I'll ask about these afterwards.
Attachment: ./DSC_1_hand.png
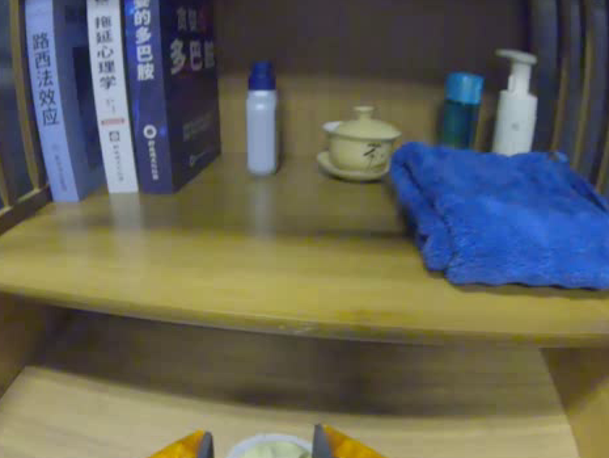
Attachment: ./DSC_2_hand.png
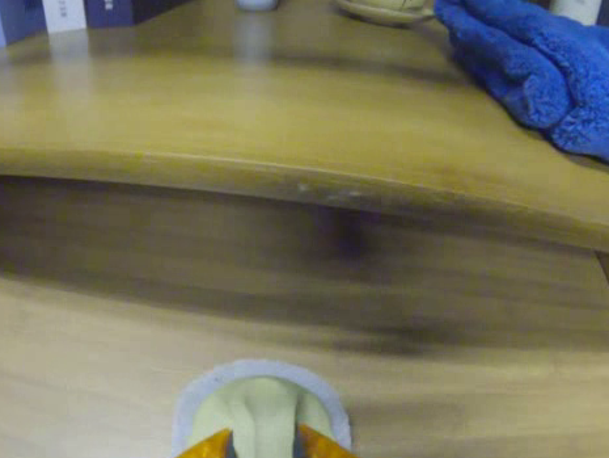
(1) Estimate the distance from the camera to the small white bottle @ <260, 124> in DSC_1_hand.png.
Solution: 43.6 centimeters
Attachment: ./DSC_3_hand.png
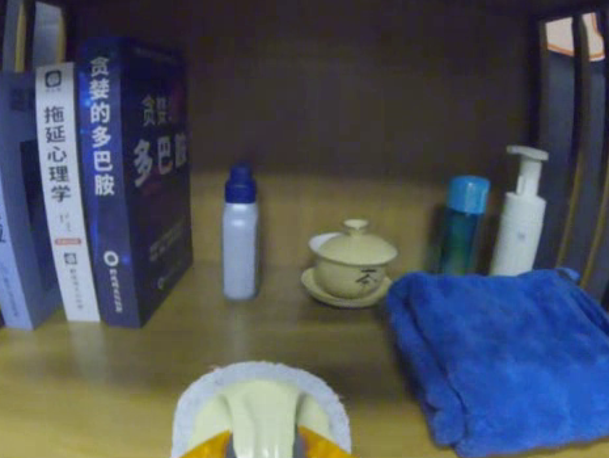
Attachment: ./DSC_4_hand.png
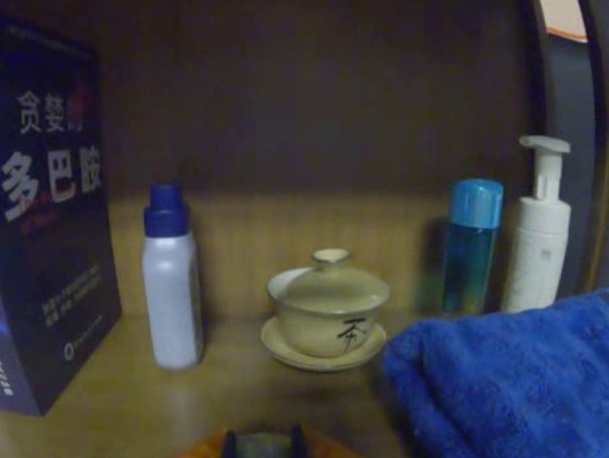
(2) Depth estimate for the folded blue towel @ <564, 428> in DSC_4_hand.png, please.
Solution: 13.2 centimeters
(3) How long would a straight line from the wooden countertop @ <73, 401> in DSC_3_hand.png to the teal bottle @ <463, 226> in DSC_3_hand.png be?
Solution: 36.9 centimeters
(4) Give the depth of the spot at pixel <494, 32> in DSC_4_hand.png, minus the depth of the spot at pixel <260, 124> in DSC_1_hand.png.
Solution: -10.4 centimeters
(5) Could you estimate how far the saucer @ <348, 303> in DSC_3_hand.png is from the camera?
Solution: 38.3 centimeters
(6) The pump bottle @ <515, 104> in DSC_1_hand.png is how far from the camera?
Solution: 41.0 centimeters
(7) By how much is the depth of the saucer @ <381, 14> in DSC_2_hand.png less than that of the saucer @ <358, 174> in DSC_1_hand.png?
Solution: 14.8 centimeters
